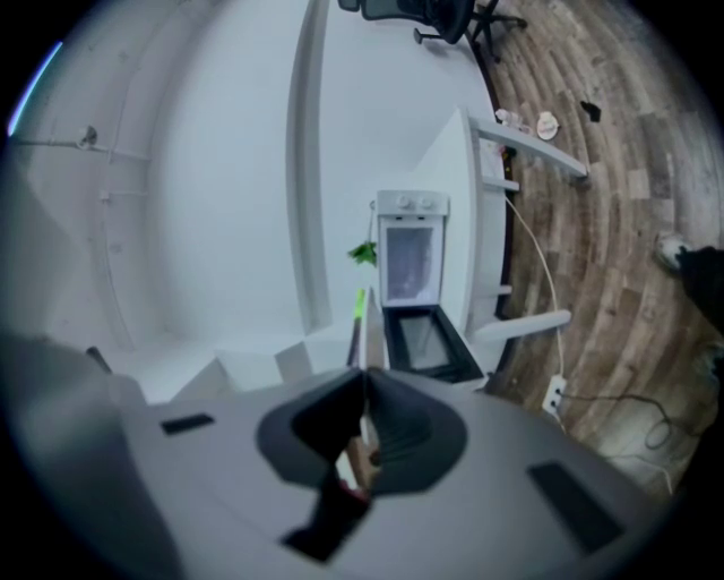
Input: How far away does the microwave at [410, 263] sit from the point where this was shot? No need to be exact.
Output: Roughly 73 cm from the viewpoint.
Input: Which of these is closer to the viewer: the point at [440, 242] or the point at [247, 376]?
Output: The point at [440, 242] is closer to the camera.
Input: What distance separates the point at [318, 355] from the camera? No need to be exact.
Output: Around 109 cm.
